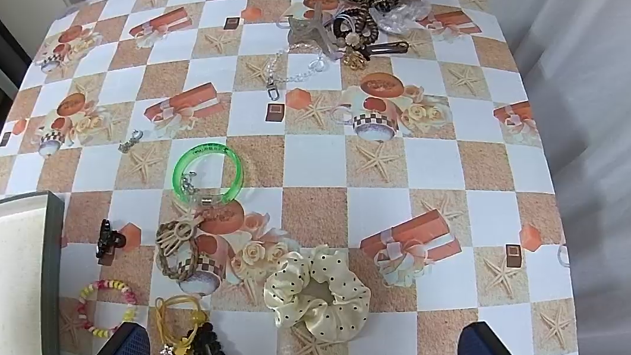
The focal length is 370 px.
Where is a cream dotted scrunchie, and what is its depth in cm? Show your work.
Location: (336, 321)
Edges: (268, 278), (369, 304)
Size in pixels = sqrt((369 - 268)**2 + (304 - 278)**2) = 104 px
Real size ~ 9.6 cm
Distance from the camera = focal length * real size / size in pixels = 370 * 9.6 / 104 = 34.2 cm
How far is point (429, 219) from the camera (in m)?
0.364
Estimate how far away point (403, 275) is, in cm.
34.6
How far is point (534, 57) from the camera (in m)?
0.586
